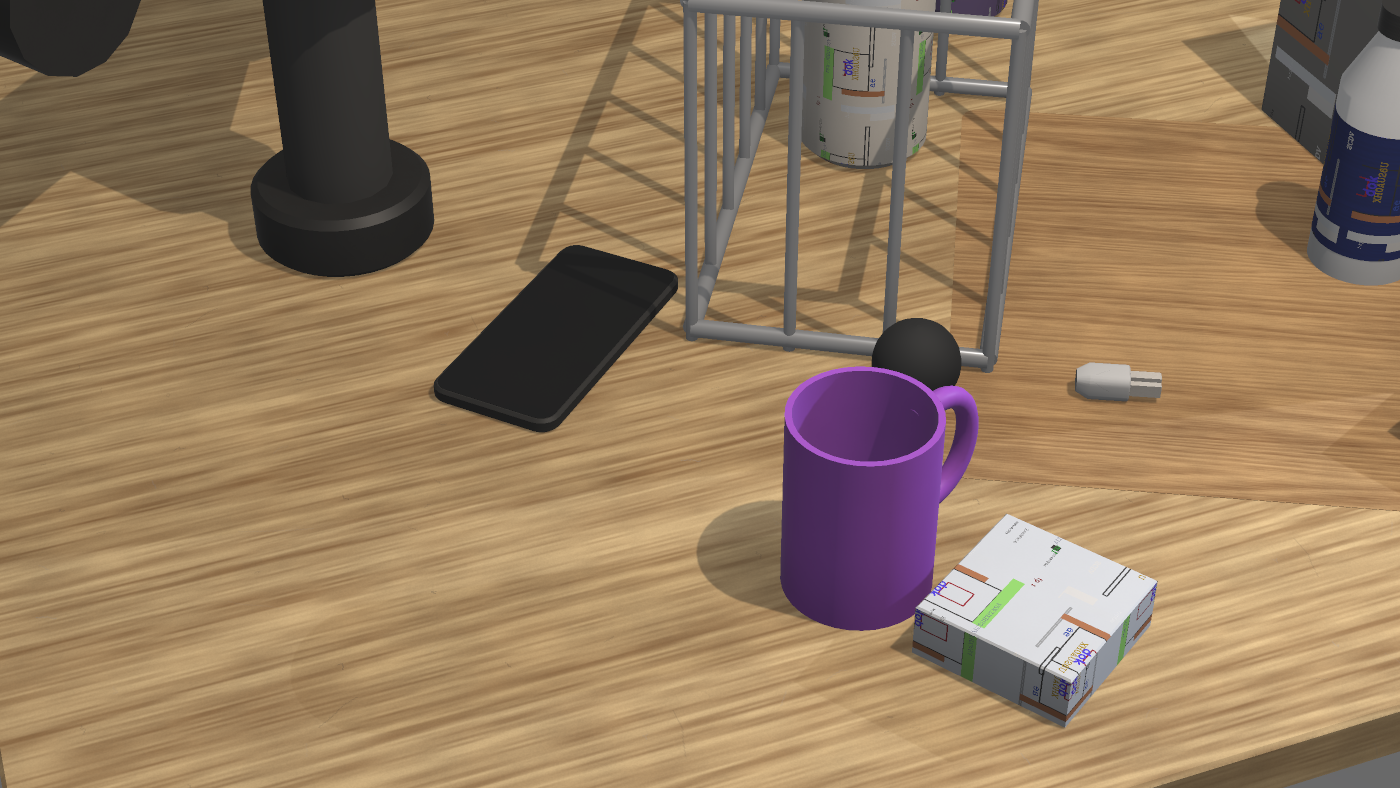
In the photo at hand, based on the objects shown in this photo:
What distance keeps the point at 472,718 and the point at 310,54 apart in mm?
367

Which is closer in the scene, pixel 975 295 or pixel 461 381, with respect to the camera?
pixel 461 381

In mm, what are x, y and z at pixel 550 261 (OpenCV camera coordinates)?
(-78, -69, 1148)

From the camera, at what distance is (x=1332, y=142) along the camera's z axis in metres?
1.117

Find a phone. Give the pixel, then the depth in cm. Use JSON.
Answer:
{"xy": [556, 338], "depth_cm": 109.3}

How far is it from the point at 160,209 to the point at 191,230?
0.029 meters

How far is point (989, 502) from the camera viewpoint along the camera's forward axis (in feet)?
3.301

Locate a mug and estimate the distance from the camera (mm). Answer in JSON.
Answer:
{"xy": [863, 508], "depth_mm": 898}

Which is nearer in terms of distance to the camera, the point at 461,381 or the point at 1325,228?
the point at 461,381

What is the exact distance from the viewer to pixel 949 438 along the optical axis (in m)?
1.043

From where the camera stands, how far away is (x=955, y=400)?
943 mm

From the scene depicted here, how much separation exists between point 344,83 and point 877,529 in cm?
38.1

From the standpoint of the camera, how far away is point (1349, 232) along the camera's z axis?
1127 mm

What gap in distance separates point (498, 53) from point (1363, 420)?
22.34 inches

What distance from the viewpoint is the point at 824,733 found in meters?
0.893

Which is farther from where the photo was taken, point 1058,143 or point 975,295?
point 1058,143

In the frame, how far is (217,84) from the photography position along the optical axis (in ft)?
4.295

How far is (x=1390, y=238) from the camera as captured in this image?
1.124 meters

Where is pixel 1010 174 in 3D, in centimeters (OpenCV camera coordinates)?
(14.3, -10.1, 101.4)
